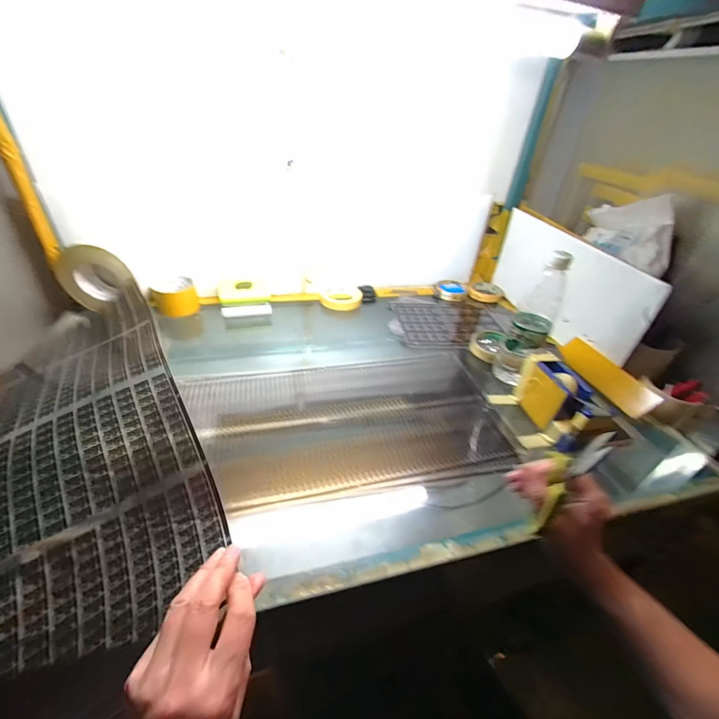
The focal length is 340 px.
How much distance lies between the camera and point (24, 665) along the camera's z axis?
0.866 ft

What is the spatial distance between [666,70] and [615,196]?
274 mm

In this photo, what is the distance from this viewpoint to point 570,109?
90.7 centimetres

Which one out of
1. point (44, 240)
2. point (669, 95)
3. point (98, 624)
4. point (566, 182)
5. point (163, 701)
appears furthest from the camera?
point (566, 182)

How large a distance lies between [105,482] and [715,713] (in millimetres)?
574

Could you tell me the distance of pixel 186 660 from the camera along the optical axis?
20.2 centimetres

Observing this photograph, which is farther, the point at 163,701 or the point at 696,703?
the point at 696,703

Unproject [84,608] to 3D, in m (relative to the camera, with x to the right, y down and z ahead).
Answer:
(-0.229, 0.208, 0.285)

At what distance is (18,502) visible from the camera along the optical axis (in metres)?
0.333

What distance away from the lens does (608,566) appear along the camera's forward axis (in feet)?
1.093

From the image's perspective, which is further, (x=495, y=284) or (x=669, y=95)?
(x=495, y=284)

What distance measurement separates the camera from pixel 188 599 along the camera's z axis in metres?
0.227

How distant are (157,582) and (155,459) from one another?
0.414 ft

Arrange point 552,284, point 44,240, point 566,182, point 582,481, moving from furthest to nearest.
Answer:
point 566,182 > point 44,240 > point 552,284 > point 582,481

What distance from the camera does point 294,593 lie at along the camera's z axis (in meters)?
0.328

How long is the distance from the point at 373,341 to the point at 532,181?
750 millimetres

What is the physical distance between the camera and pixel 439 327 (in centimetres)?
76.8

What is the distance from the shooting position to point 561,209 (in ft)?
3.303

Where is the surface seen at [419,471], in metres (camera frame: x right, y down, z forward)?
(0.078, 0.146, 0.449)

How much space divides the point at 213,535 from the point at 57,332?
1.902 ft

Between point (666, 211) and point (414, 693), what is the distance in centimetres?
87.5

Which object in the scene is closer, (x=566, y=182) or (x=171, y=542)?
(x=171, y=542)

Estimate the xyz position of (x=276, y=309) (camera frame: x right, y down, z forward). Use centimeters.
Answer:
(-20.8, -12.4, 85.9)
